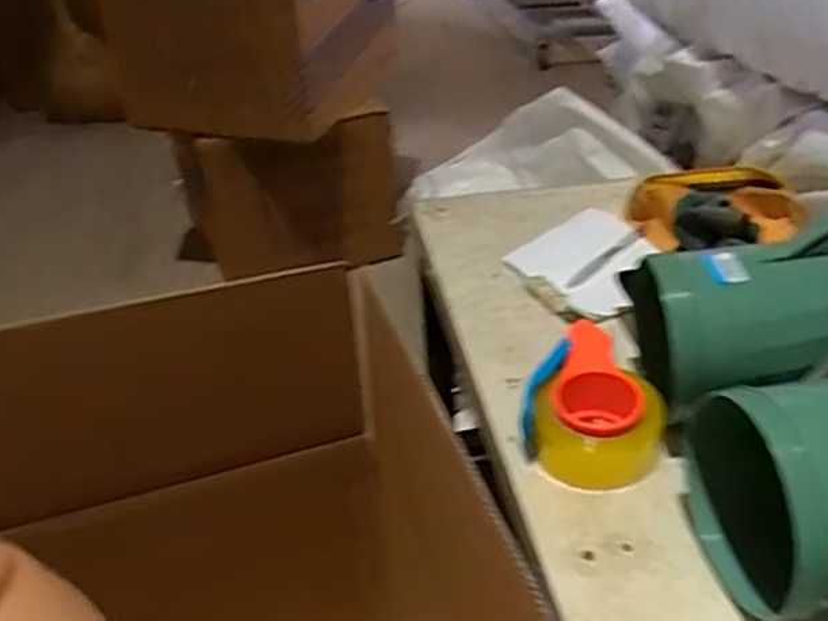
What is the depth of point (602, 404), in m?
0.69
